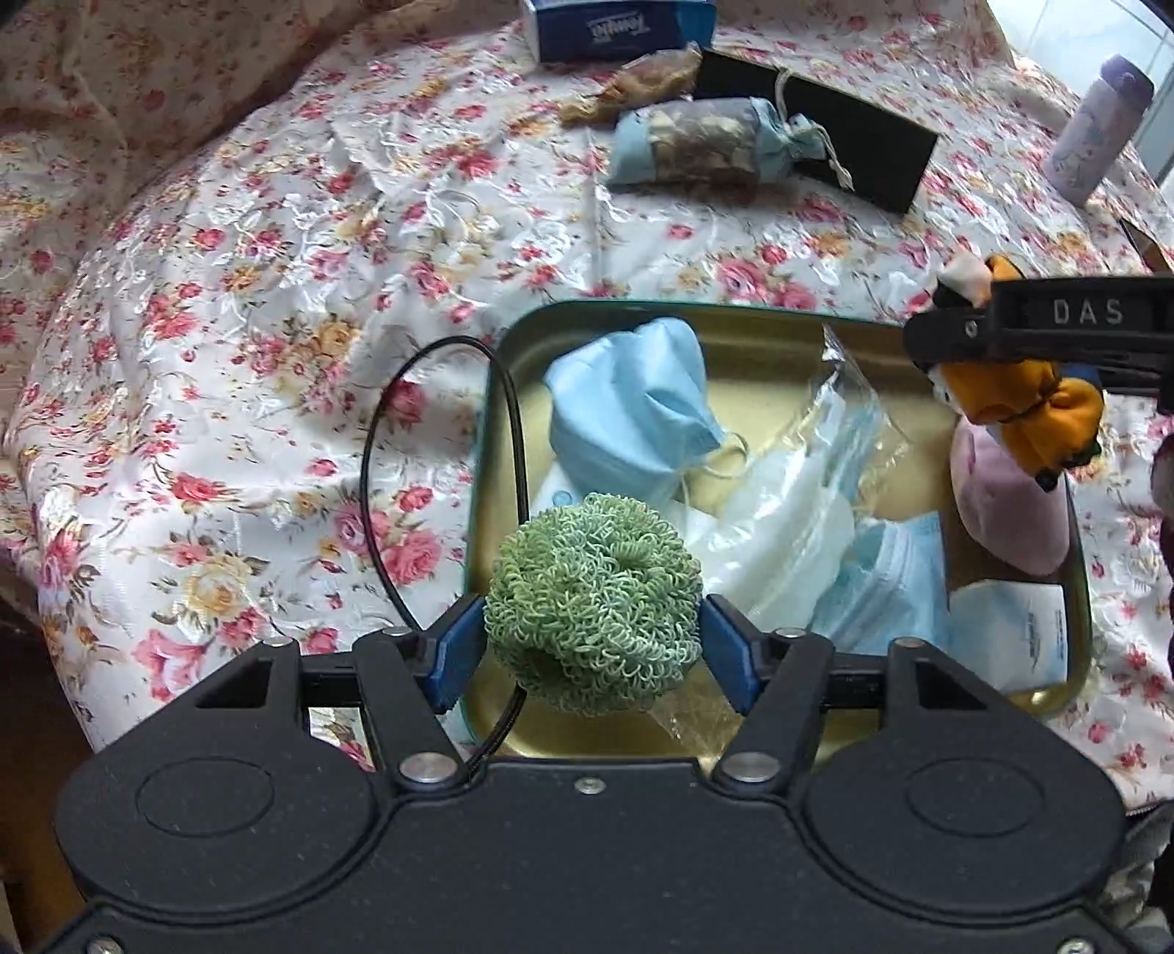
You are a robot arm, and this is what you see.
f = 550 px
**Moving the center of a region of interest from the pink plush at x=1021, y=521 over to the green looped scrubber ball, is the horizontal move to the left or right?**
left

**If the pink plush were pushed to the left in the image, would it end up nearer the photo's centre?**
yes

